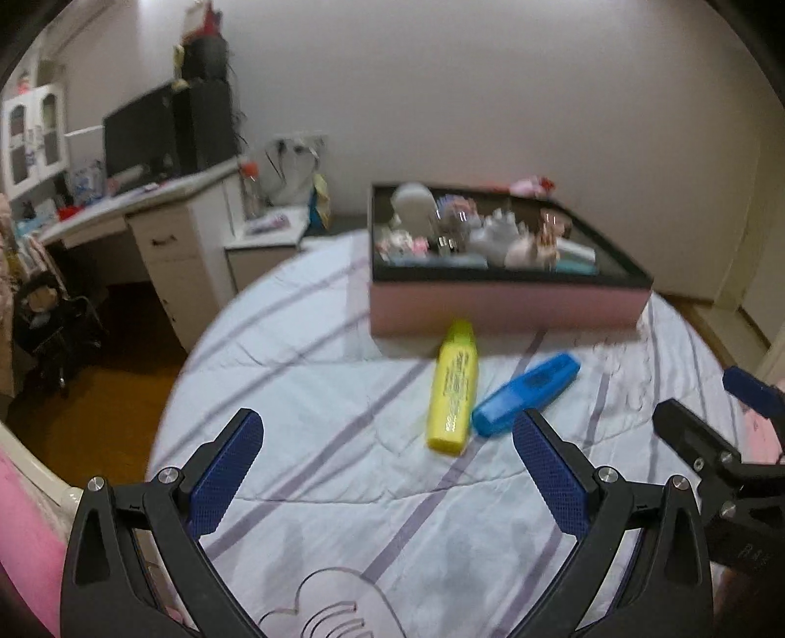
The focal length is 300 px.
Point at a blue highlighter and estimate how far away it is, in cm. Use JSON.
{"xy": [528, 392], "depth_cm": 16.9}
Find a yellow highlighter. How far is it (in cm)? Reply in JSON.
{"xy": [453, 387], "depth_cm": 17.5}
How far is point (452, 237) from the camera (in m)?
0.334
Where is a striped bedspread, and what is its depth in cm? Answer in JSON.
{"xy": [343, 491], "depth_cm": 13.4}
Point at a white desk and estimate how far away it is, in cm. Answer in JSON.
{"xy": [162, 216], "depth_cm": 74.3}
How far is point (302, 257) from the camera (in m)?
0.325
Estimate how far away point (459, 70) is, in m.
0.897
